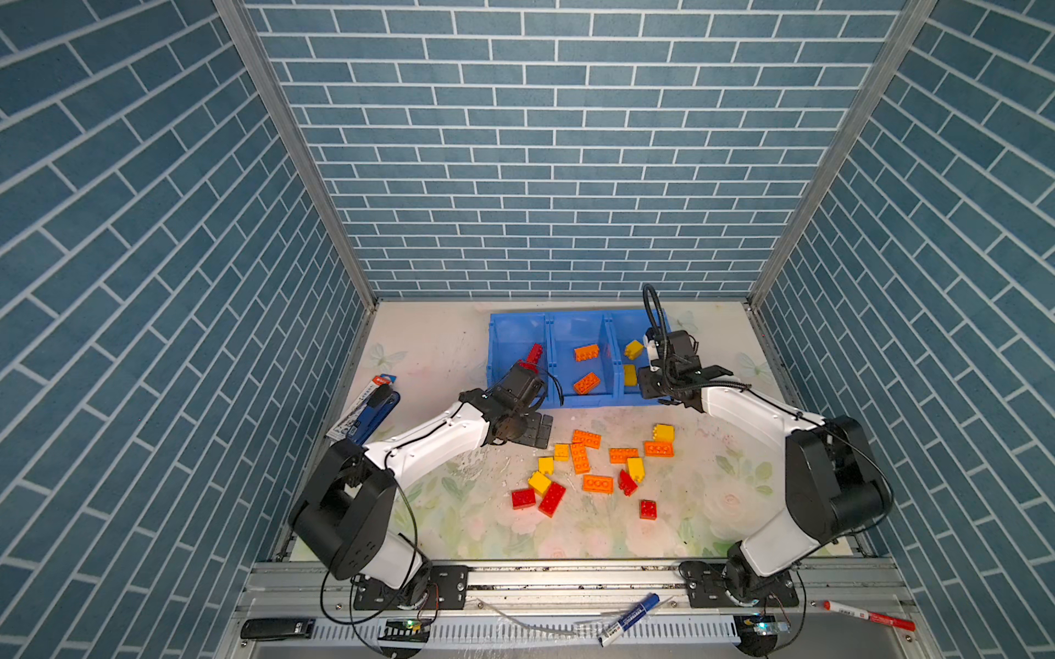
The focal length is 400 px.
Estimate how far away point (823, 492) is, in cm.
46.4
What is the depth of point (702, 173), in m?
0.970
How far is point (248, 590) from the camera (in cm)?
76.2
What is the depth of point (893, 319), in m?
0.775
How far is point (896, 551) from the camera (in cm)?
78.4
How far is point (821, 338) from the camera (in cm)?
99.2
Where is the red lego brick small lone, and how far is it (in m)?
(647, 509), 0.836 m
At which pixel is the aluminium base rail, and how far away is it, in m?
(514, 610), 0.739 m
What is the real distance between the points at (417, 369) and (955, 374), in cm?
110.1
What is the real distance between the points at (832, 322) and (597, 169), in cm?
66.2
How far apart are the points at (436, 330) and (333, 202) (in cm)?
41.9
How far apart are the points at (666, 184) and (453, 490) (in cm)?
86.9
